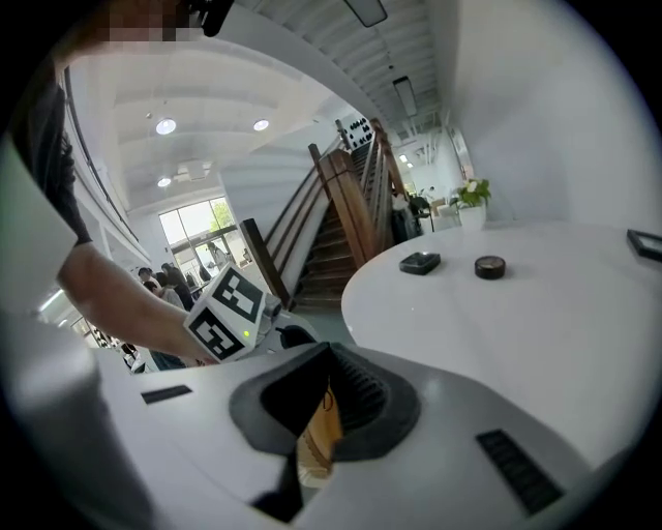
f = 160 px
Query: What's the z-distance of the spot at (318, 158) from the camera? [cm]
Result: 296 cm
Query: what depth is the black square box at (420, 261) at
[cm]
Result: 28 cm
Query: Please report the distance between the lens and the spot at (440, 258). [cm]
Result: 28 cm
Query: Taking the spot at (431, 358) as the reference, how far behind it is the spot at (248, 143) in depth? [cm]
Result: 465 cm
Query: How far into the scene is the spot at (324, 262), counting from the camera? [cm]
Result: 217 cm
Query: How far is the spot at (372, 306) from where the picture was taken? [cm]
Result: 25 cm
